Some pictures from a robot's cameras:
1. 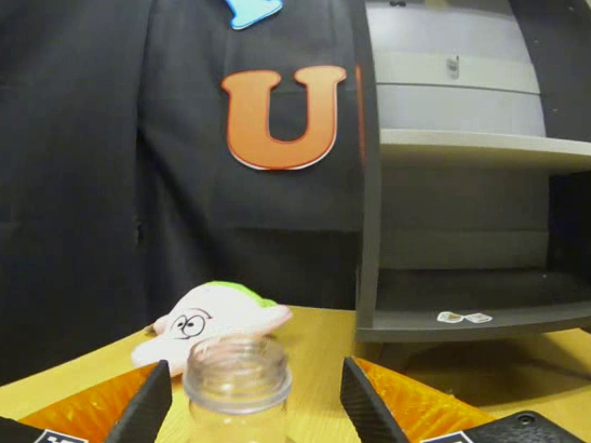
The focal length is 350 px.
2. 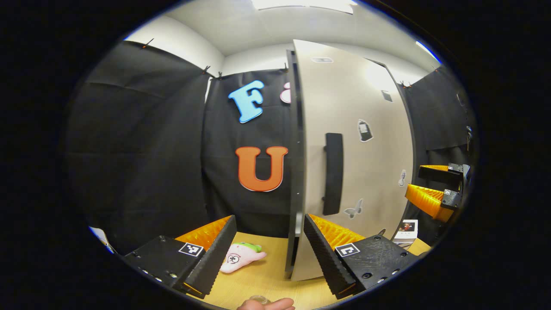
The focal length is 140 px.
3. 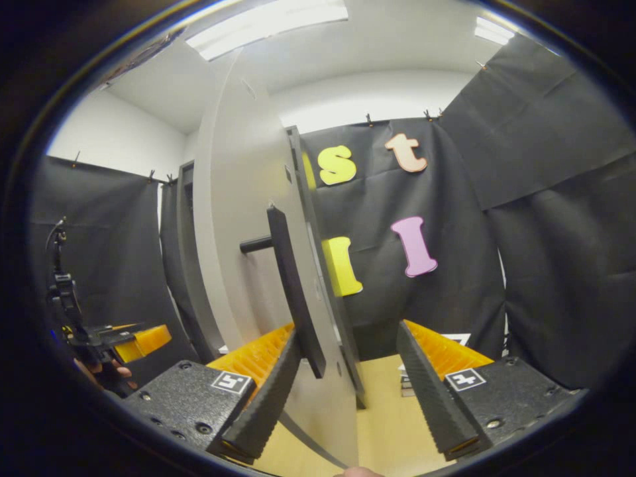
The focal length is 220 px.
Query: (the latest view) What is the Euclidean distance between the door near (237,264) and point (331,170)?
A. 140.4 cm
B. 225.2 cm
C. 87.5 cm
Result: C. 87.5 cm
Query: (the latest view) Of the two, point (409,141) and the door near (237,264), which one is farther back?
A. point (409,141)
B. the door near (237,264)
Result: A. point (409,141)
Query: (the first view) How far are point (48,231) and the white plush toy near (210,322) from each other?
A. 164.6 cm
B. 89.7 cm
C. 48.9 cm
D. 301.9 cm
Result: C. 48.9 cm
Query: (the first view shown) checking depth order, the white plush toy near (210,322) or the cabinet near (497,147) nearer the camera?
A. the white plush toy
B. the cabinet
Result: B. the cabinet
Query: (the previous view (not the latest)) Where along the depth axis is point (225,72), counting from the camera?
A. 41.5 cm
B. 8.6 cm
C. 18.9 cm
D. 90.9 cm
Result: D. 90.9 cm
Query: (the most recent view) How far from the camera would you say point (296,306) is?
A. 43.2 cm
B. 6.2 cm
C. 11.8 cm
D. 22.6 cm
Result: C. 11.8 cm
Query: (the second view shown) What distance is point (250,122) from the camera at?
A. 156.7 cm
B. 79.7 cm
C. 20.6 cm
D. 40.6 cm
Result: B. 79.7 cm
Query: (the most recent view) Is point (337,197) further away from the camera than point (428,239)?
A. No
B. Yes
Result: B. Yes
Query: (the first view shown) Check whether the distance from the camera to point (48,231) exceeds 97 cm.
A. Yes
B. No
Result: B. No
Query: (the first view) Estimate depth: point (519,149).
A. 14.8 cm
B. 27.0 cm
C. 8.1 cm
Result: B. 27.0 cm
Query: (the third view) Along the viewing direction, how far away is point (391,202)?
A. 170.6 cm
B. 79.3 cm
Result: B. 79.3 cm
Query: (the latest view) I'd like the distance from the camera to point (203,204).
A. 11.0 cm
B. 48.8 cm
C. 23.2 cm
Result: A. 11.0 cm
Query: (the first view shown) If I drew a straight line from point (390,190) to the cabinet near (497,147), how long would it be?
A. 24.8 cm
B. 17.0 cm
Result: A. 24.8 cm
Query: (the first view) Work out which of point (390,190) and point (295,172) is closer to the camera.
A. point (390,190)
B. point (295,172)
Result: A. point (390,190)
